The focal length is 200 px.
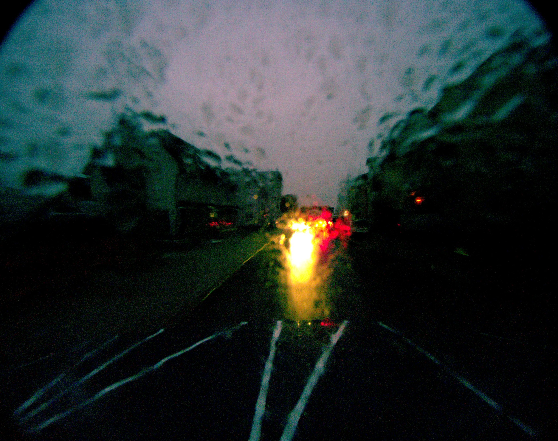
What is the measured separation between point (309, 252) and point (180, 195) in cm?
1508

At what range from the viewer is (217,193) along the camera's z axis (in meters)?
26.5

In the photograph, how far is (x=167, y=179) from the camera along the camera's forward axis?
64.1 ft

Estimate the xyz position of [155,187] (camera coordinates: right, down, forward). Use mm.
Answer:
(-12612, -3528, 19848)

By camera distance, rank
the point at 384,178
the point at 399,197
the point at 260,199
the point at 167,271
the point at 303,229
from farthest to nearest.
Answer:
the point at 260,199 → the point at 303,229 → the point at 384,178 → the point at 399,197 → the point at 167,271

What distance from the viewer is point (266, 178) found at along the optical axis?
4117 cm

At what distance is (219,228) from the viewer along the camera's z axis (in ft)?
79.0

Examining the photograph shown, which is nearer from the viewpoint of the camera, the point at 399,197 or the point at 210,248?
the point at 210,248

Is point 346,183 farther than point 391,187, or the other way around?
point 346,183

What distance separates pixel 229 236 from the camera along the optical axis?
20.8m

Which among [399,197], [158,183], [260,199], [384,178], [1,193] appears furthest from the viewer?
[260,199]

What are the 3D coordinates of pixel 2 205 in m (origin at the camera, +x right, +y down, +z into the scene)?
(-11.80, -0.72, 8.32)

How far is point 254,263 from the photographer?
7937 millimetres

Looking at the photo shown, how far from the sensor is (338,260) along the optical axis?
841 centimetres

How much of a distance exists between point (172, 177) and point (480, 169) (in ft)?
80.7

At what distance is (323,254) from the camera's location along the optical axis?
10.1 m

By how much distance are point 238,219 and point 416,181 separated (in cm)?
3132

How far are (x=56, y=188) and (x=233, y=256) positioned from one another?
63886 millimetres

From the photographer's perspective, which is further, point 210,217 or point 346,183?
point 210,217

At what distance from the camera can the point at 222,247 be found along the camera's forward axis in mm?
12934

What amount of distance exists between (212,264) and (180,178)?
49.3 ft

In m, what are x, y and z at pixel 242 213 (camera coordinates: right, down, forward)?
(-7.41, -1.92, 38.79)

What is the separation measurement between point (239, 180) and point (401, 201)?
2926 cm
